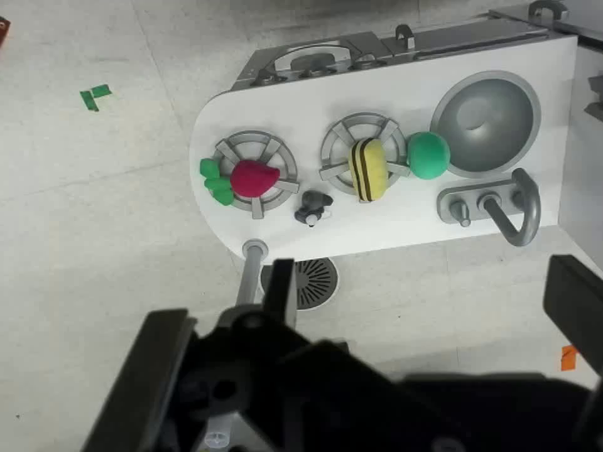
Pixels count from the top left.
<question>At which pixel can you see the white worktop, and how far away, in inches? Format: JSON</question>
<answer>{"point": [303, 113], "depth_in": 26.5}</answer>
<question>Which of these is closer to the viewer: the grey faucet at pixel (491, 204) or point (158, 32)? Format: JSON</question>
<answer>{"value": "grey faucet at pixel (491, 204)"}</answer>
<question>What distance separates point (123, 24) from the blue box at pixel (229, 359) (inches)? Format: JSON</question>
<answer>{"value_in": null}</answer>
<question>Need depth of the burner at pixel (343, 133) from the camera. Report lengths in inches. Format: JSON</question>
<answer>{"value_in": 25.9}</answer>
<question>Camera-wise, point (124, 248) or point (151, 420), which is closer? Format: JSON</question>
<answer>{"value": "point (151, 420)"}</answer>
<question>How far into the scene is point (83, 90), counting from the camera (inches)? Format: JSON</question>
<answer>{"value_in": 48.9}</answer>
